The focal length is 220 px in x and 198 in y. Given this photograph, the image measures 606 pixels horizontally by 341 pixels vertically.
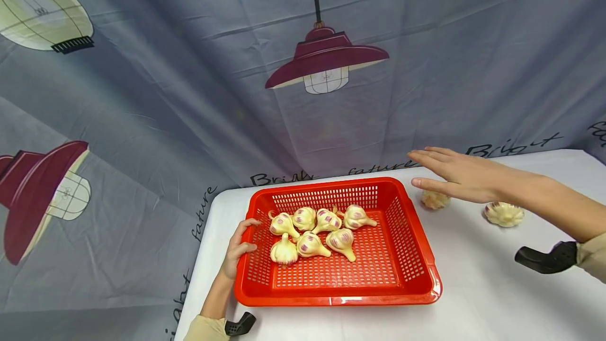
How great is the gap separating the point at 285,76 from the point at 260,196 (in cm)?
29.9

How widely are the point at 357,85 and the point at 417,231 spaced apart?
313mm

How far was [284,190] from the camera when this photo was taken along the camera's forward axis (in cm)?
54.0

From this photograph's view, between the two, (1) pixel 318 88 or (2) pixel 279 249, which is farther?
(2) pixel 279 249

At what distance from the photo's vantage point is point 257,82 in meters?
0.371

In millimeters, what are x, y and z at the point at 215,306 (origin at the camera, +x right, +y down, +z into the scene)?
(-149, 280, 417)

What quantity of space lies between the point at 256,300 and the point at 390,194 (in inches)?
14.17

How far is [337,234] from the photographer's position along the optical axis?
481mm

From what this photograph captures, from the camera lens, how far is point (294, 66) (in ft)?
1.185

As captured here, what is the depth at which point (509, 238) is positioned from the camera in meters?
0.471

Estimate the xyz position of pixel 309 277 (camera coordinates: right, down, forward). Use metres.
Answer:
(0.030, 0.259, 0.492)

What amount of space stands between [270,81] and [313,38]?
0.094 metres

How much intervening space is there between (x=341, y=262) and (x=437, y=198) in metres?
0.271

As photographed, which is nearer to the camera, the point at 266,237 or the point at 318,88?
the point at 318,88

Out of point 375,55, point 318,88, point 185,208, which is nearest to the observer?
point 375,55

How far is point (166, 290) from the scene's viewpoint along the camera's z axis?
0.470 m

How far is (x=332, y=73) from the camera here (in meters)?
0.379

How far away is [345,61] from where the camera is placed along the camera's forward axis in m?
0.364

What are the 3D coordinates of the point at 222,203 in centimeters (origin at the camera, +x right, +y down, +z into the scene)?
(-22.6, 11.3, 69.2)

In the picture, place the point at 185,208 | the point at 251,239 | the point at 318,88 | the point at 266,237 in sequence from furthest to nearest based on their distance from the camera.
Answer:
the point at 185,208
the point at 266,237
the point at 251,239
the point at 318,88

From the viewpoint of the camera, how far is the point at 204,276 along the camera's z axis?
1.810ft

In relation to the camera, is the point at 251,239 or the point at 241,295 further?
the point at 251,239

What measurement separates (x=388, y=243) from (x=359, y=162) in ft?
0.772
